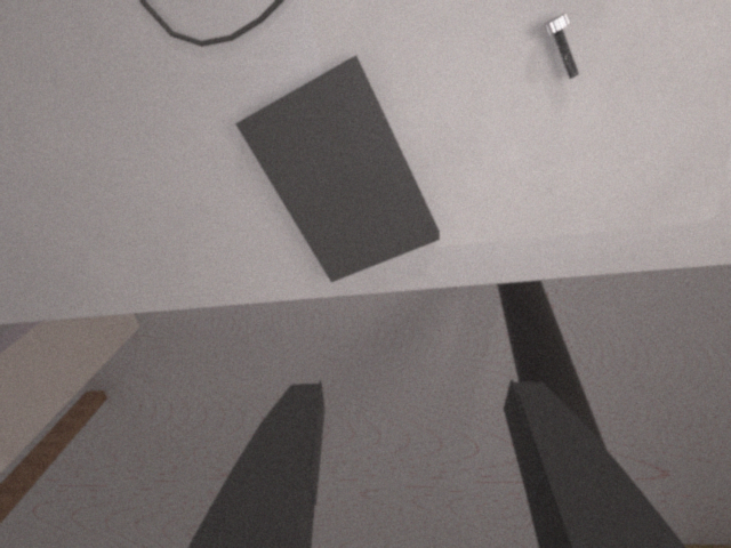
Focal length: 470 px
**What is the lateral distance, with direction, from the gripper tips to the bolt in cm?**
right: 12.8

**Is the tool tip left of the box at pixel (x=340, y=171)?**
no

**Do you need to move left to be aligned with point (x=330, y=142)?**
yes

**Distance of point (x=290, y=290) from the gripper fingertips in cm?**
38.5

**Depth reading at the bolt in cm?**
34.4

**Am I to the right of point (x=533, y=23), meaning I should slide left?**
no

